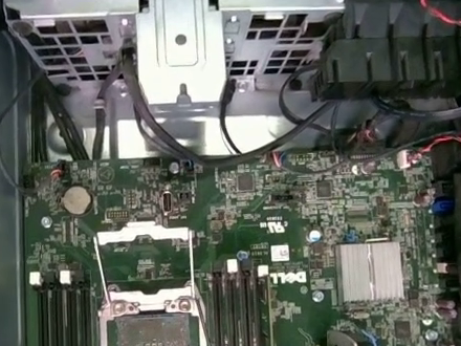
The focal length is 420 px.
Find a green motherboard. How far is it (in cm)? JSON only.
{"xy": [275, 257], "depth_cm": 30.4}
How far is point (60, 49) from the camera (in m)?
0.267
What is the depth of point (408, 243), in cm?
30.7
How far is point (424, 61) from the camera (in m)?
0.240
